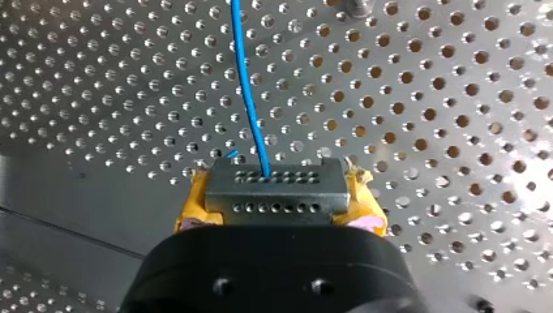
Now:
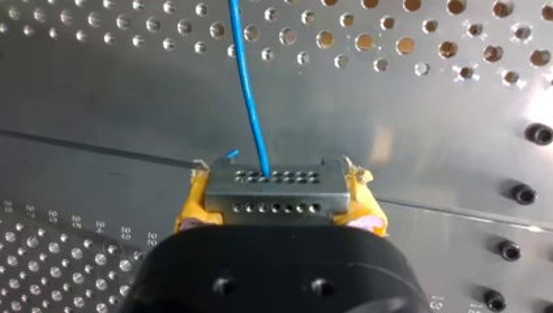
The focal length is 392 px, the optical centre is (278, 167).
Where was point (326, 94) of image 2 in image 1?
hidden
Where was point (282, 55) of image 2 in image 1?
hidden
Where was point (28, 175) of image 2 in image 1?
[86, 269]
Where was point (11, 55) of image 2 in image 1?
[90, 177]
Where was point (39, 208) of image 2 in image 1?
[91, 297]
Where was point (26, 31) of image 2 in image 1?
[107, 163]
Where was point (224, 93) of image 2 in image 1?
hidden
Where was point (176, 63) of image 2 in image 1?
hidden
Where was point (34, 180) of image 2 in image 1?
[91, 274]
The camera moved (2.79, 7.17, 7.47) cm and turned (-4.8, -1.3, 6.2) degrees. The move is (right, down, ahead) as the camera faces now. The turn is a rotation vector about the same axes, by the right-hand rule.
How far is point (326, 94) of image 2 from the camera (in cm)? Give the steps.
Match in image 1: hidden, so can't triangulate
Depth by eye ≈ 21.1 cm
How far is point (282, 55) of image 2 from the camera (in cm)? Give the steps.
Match in image 1: hidden, so can't triangulate
Depth by eye ≈ 21.3 cm
